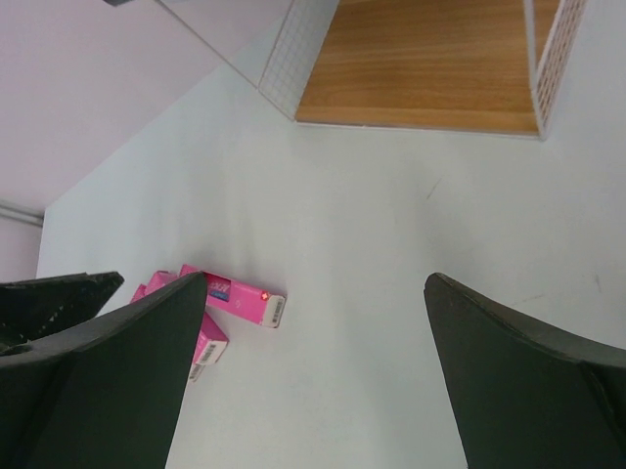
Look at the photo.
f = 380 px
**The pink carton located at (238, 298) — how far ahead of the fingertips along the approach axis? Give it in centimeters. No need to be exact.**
14 cm

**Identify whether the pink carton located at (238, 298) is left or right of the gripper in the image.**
left

